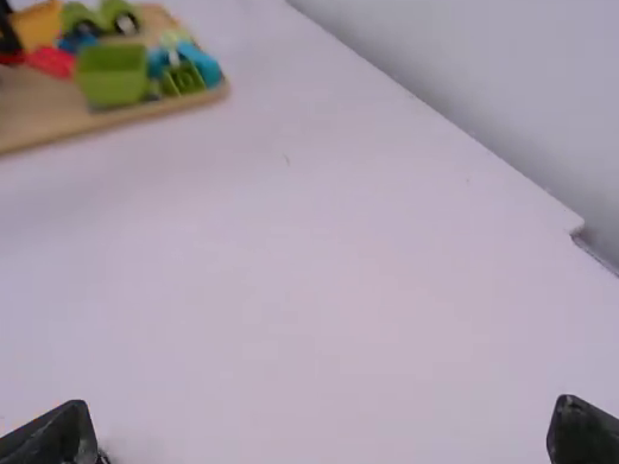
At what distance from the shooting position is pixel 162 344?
0.961 feet

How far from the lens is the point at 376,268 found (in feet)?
1.117

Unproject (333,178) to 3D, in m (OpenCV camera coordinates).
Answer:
(0.021, -0.047, 0.412)

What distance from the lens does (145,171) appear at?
0.414m

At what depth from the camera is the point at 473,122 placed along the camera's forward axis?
1.599 feet

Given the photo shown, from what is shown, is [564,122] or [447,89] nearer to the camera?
[564,122]

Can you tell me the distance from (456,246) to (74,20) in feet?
1.699

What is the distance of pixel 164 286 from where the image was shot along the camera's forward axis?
326 millimetres

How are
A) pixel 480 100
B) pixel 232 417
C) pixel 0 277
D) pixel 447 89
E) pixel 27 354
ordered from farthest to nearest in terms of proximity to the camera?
pixel 447 89 → pixel 480 100 → pixel 0 277 → pixel 27 354 → pixel 232 417

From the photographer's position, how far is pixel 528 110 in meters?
0.425

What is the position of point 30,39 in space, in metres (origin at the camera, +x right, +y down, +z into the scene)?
(-0.328, -0.226, 0.561)

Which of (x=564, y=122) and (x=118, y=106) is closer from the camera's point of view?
(x=564, y=122)

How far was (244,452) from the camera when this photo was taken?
0.246 metres

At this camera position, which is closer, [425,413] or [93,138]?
[425,413]

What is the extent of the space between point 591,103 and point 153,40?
49.3 cm

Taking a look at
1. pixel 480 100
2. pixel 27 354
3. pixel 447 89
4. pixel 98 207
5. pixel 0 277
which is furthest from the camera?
pixel 447 89

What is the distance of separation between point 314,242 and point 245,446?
0.520 ft

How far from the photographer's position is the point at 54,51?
0.537 metres

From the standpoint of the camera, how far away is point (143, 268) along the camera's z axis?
33.6 centimetres

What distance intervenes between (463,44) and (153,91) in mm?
311

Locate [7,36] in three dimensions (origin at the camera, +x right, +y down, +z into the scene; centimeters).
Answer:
(-24.9, -16.1, 39.4)

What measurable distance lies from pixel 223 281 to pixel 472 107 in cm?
31.9

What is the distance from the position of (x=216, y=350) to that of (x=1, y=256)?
0.603 feet
